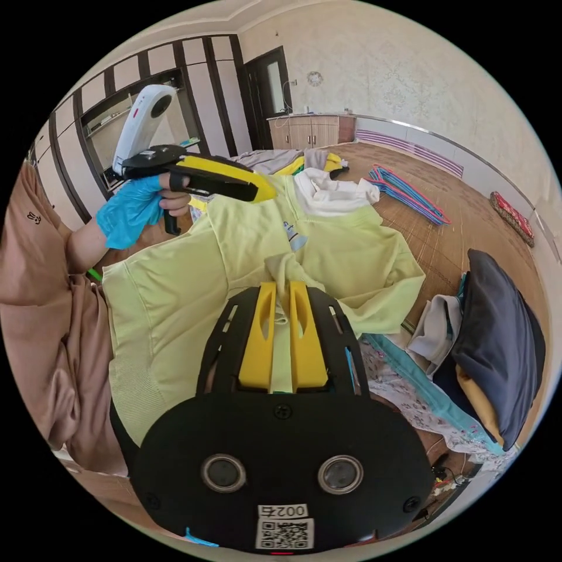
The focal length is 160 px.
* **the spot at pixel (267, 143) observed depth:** 2832 mm
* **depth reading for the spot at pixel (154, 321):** 272 mm
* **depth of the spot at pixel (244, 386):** 58 mm
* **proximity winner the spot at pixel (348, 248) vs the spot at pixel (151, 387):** The spot at pixel (151, 387)
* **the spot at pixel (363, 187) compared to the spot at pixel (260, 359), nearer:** The spot at pixel (260, 359)
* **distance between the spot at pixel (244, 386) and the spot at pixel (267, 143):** 4197 mm
